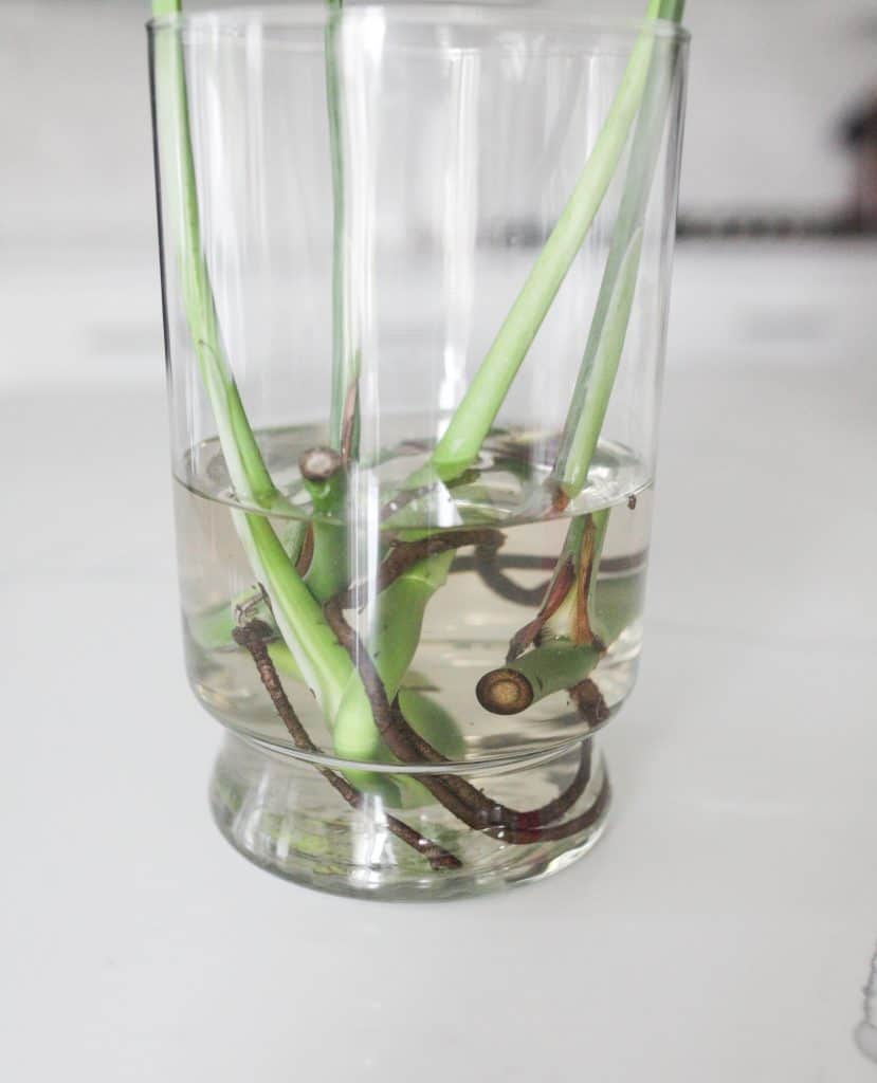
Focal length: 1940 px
length the glass base at 369,841 please
Use centimeters. Answer in a sentence.

I'd say 7.3 centimetres.

Need depth of the glass base at 369,841 from the camera. Use centimeters. Tell me briefly.

About 36.4 centimetres from the camera.

What distance separates the brown aerial root at 455,784 from the camera, in centimeters? Tell me briefly.

Looks like 35.9 centimetres.

